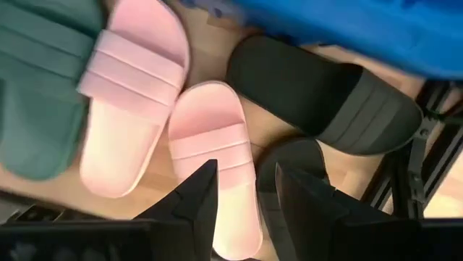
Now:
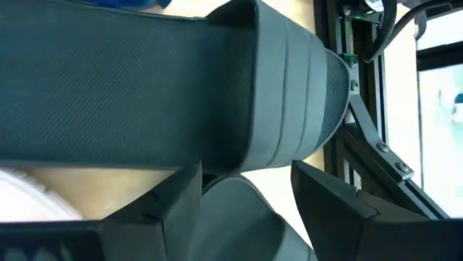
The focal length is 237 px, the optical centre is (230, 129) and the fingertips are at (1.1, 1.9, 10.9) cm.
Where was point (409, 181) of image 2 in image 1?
[417, 203]
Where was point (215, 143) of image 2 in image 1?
[311, 119]
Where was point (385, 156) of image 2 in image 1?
[411, 183]
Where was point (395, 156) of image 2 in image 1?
[419, 186]
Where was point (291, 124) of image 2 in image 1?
[353, 130]
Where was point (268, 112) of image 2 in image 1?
[342, 121]
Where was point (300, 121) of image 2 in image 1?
[359, 130]
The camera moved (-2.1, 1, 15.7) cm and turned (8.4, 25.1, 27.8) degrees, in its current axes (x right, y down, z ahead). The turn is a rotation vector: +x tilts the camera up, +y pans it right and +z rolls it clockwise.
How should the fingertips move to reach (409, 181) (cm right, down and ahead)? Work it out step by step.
In image 1: (417, 203)
Lens distortion: small
Without the rotation = (417, 203) rotated by (-8.4, -25.1, -27.8) degrees = (308, 164)
Parallax in x = 308 − 409 = -101 px
Pixels from centre = 308 − 230 = 78 px
Depth = (focal length × move right − pixels from centre × move ahead) ÷ parallax = (237 × (-2.1) − 78 × 15.7) ÷ (-101) = (-497.7 − 1224.6) ÷ (-101) = -1722.3 ÷ (-101) = 17.1 cm
Right of the camera ≈ 13.1 cm
Down from the camera ≈ 3.8 cm
Offset = (right, down, depth) − fingertips = (13.1, 3.8, 17.1) − (1.1, 1.9, 10.9) = (12.0, 1.9, 6.2) cm
Between the fingers? no
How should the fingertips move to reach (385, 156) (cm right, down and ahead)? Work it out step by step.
In image 1: (411, 183)
Lens distortion: small
Without the rotation = (411, 183) rotated by (-8.4, -25.1, -27.8) degrees = (297, 152)
Parallax in x = 297 − 385 = -88 px
Pixels from centre = 297 − 230 = 67 px
Depth = (focal length × move right − pixels from centre × move ahead) ÷ parallax = (237 × (-2.1) − 67 × 15.7) ÷ (-88) = (-497.7 − 1051.9) ÷ (-88) = -1549.6 ÷ (-88) = 17.6 cm
Right of the camera = (x − centre x) × depth ÷ focal length = (385 − 230) × 17.6 ÷ 237 = 11.5 cm
Down from the camera = (y − centre y) × depth ÷ focal length = (156 − 129) × 17.6 ÷ 237 = 2.0 cm
Offset = (right, down, depth) − fingertips = (11.5, 2.0, 17.6) − (1.1, 1.9, 10.9) = (10.4, 0.1, 6.7) cm
Between the fingers? no
